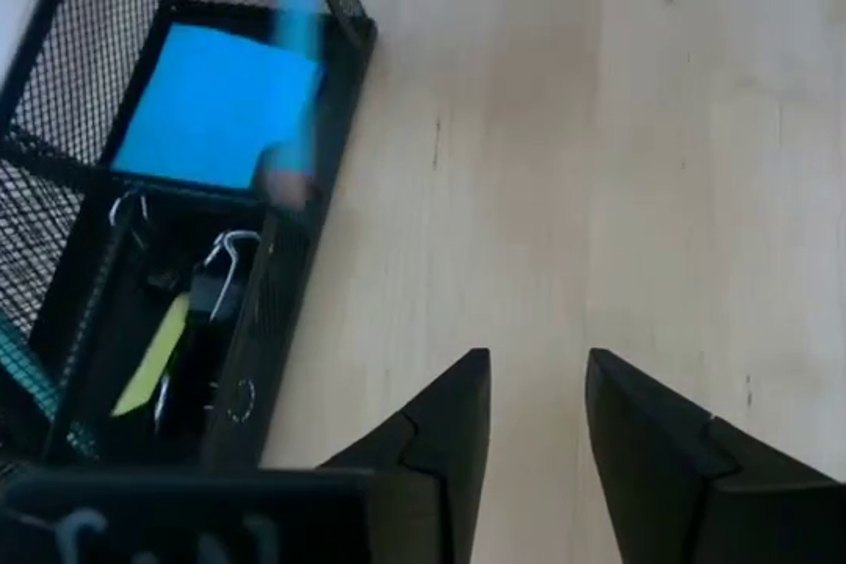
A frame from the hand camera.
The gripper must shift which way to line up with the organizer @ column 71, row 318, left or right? Left.
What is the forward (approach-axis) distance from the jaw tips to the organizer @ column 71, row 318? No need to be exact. Approx. 9 cm.
